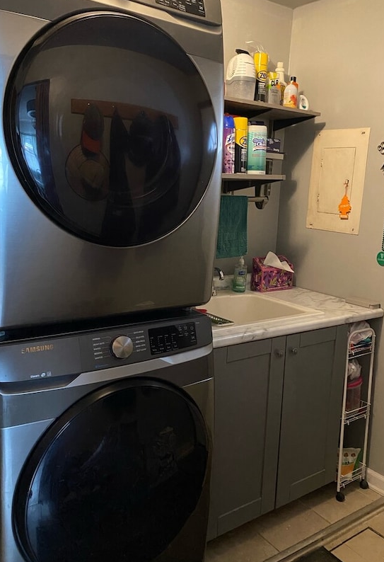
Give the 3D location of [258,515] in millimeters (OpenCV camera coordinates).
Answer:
(268, 944, 1906)

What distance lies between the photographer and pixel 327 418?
2068 millimetres

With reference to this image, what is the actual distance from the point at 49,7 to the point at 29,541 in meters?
1.22

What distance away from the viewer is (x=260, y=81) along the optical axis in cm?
206

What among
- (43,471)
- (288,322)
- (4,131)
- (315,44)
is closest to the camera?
(4,131)

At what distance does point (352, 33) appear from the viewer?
2132 mm

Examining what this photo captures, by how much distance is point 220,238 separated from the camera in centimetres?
224

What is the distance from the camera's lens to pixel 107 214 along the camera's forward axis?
1112 mm

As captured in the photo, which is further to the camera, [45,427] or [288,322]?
[288,322]

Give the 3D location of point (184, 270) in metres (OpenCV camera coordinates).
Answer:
(-0.02, -0.03, 1.29)

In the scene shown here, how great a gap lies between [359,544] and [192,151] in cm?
170

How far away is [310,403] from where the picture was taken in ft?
6.50

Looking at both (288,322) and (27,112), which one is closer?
(27,112)

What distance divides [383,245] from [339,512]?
3.92 feet

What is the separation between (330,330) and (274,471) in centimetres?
62

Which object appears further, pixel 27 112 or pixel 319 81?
pixel 319 81

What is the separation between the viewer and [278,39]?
7.74 feet

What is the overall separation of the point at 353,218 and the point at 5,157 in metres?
1.70

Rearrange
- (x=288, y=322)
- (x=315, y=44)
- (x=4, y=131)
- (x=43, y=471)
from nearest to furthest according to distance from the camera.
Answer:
(x=4, y=131)
(x=43, y=471)
(x=288, y=322)
(x=315, y=44)

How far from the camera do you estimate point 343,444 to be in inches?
90.4

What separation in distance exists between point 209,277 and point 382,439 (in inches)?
54.9

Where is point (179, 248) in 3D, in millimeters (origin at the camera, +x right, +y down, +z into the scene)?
(-35, -87, 1262)

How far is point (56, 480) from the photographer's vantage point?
1.15 m
